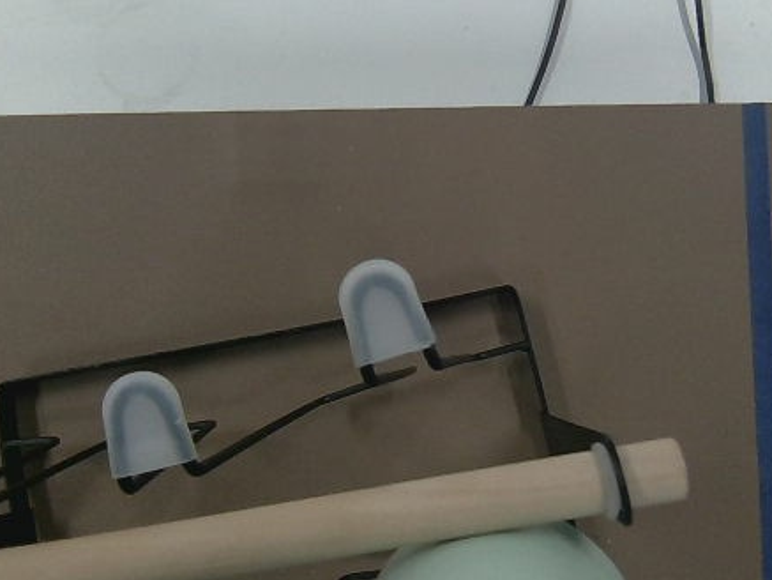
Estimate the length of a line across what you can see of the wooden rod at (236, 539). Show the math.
Physical size ≈ 1.4 cm
Opposite edges: (232, 511), (242, 574)
Size in the image = sqrt((242 - 232)^2 + (574 - 511)^2) = 64 px
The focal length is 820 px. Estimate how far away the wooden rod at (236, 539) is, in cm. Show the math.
Depth = focal length * physical size / size in the image = 820 * 1.4 / 64 = 17.9 cm
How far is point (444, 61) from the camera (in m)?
0.48
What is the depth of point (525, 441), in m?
0.36
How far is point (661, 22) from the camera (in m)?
0.47
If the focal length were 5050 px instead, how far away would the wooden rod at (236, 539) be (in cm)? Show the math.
Depth = focal length * physical size / size in the image = 5050 * 1.4 / 64 = 110.5 cm
